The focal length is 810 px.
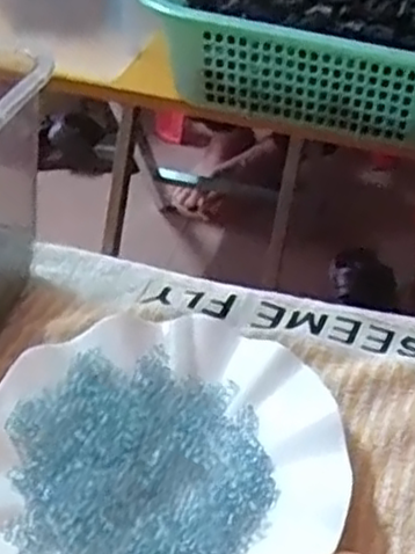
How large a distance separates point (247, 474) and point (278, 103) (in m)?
0.341

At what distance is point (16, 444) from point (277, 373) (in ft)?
0.442

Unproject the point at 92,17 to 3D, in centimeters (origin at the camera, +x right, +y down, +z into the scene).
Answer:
(-11.0, -24.9, 78.3)

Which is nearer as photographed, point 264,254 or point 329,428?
point 329,428

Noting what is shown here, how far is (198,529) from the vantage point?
1.226 ft

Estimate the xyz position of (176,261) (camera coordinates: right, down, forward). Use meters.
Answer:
(-0.053, -0.028, 1.444)

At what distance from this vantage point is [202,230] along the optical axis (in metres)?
1.403

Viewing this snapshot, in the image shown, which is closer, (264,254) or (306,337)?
(306,337)

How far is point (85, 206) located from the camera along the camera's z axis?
1.513 meters

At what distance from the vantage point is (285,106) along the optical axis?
0.639m

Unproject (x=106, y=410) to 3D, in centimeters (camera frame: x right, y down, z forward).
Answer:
(-5.0, 6.7, 41.5)

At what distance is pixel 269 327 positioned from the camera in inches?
19.25

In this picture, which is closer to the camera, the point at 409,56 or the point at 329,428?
the point at 329,428

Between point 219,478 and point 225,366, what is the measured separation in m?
0.068

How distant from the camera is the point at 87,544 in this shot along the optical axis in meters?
0.368

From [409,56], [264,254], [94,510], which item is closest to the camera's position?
[94,510]

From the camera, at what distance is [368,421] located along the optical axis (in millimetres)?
437

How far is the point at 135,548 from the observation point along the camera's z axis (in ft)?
1.203

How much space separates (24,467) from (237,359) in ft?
0.396

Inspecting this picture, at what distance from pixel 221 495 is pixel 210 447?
28 mm

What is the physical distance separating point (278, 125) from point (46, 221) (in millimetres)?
902

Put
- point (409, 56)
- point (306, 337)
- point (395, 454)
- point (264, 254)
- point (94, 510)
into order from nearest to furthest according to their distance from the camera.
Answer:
point (94, 510) → point (395, 454) → point (306, 337) → point (409, 56) → point (264, 254)

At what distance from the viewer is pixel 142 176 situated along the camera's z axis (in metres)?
1.339
